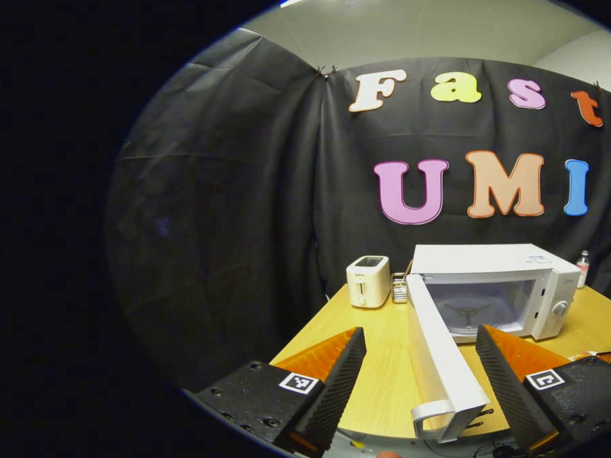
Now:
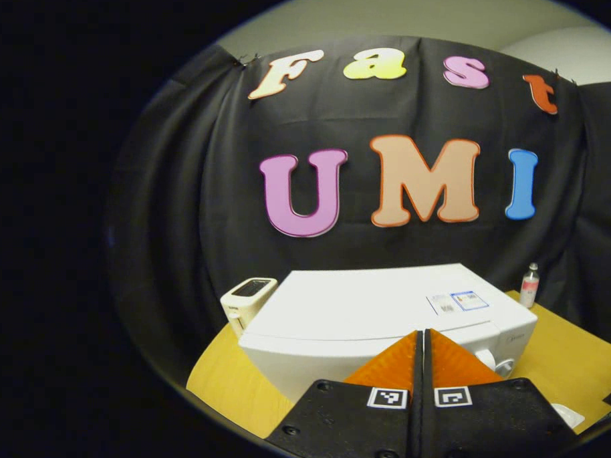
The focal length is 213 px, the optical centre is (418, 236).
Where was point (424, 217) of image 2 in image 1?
[505, 212]
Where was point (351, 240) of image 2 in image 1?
[449, 227]
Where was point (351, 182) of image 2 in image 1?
[449, 183]
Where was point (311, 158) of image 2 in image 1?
[420, 165]
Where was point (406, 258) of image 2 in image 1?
[491, 242]
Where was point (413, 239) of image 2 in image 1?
[495, 227]
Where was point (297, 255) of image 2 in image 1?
[404, 238]
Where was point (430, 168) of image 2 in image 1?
[508, 175]
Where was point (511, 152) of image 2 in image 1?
[567, 161]
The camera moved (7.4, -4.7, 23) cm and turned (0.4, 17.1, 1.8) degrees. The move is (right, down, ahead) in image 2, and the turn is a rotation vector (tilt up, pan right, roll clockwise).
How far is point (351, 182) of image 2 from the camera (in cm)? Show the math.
Same point in image 1: (449, 183)
Lens distortion: too large to triangulate
Depth ≈ 57.1 cm
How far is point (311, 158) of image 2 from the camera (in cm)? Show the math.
Same point in image 1: (420, 165)
Lens distortion: too large to triangulate
Depth ≈ 53.2 cm
